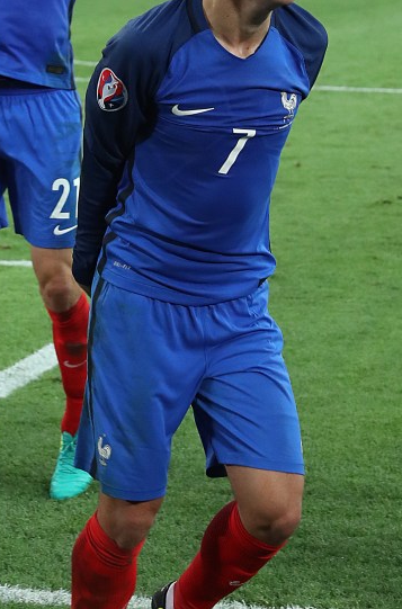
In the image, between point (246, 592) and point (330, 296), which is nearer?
point (246, 592)

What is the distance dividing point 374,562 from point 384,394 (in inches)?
61.4

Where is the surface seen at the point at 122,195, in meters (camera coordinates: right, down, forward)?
(-0.19, -0.27, 3.32)

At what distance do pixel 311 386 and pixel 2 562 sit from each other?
197 cm

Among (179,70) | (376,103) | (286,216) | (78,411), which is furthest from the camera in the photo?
(376,103)

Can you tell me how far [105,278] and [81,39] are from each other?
42.8 feet

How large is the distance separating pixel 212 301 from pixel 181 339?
12 cm

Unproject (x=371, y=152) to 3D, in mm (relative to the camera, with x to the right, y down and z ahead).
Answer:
(1349, -1206, 10797)

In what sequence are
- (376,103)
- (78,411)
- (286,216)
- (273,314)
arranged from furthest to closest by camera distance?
(376,103) → (286,216) → (273,314) → (78,411)

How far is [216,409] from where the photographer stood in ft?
10.7

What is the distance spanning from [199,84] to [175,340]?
1.96 ft

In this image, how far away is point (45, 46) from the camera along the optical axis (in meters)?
4.83

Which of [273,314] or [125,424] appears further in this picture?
[273,314]

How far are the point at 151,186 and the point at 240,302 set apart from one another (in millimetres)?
353

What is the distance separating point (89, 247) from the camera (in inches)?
135

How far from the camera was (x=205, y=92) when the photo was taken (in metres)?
3.11

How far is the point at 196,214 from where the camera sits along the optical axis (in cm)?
321

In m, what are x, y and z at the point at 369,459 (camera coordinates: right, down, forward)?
(0.62, 0.57, 5.01)

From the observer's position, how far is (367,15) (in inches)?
772

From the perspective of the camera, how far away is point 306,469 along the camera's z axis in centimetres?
491

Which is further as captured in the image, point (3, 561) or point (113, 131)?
point (3, 561)

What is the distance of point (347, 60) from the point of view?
15.4m

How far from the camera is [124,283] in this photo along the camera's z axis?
3250 mm
